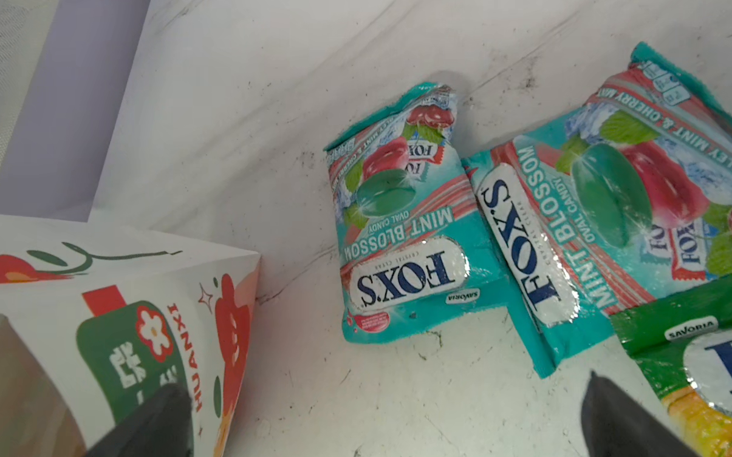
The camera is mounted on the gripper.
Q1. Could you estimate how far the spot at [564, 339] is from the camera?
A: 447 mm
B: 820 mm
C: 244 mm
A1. C: 244 mm

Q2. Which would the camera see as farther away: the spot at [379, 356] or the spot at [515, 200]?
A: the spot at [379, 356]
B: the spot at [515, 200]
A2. A: the spot at [379, 356]

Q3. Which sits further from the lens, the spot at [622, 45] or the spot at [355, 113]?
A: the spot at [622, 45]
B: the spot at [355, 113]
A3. B: the spot at [355, 113]

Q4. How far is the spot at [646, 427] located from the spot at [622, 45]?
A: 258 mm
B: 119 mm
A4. A: 258 mm

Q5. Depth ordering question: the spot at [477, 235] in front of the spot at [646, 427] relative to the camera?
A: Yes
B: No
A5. B: No

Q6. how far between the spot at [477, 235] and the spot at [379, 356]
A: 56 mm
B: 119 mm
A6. B: 119 mm

